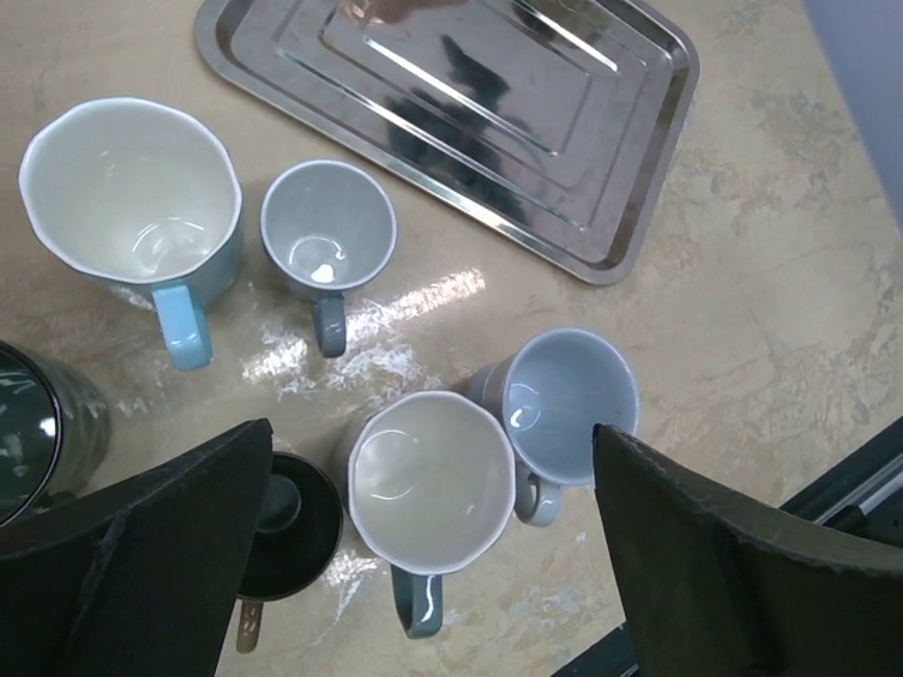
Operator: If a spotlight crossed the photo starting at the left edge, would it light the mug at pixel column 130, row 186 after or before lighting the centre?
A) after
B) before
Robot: B) before
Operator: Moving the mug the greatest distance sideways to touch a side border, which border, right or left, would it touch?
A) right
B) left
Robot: A) right
